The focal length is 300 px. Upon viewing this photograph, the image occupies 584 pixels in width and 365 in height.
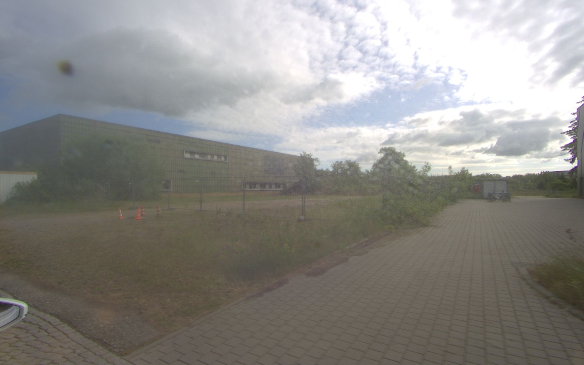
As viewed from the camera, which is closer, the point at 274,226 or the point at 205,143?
the point at 274,226

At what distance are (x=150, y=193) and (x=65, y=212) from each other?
35.6ft

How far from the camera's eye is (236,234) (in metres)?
9.48

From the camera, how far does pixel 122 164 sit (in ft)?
92.2

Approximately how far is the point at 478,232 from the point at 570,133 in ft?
276

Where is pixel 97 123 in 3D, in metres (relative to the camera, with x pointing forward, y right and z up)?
(40.56, -26.43, 8.49)

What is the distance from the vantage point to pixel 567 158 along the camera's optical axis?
238 ft

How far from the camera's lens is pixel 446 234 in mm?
9438

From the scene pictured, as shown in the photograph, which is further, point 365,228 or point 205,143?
point 205,143

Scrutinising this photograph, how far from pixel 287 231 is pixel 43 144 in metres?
46.2

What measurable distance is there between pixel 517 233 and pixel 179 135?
50869mm

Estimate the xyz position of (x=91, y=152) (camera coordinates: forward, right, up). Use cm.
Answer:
(2713, -1824, 312)

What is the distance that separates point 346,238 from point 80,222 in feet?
38.0

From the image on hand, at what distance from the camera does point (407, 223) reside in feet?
35.2

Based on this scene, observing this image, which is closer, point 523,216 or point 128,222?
point 128,222

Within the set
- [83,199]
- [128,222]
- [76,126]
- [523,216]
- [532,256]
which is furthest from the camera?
[76,126]

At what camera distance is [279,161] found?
7753 centimetres

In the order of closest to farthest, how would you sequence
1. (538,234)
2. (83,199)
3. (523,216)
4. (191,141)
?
(538,234)
(523,216)
(83,199)
(191,141)

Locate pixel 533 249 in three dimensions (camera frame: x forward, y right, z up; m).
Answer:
(7.02, 5.65, -1.38)

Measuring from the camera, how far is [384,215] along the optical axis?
450 inches

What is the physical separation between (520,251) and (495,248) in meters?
0.48

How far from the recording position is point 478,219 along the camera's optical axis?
13252mm

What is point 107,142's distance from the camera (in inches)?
1129
